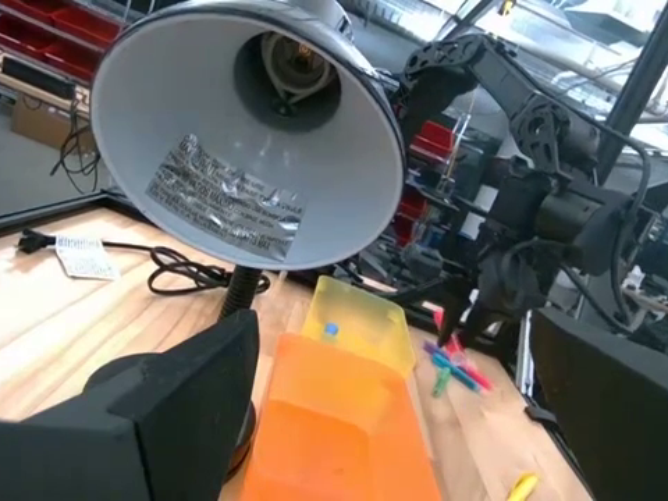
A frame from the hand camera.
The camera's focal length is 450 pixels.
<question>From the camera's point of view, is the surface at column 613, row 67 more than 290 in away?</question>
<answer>no</answer>
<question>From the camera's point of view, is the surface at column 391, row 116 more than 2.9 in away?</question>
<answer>yes</answer>
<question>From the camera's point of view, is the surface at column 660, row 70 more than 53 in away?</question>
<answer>no</answer>
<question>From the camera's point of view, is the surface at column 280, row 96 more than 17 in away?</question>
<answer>no</answer>
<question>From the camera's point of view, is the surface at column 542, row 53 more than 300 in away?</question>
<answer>no</answer>
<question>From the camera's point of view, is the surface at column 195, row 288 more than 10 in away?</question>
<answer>yes</answer>
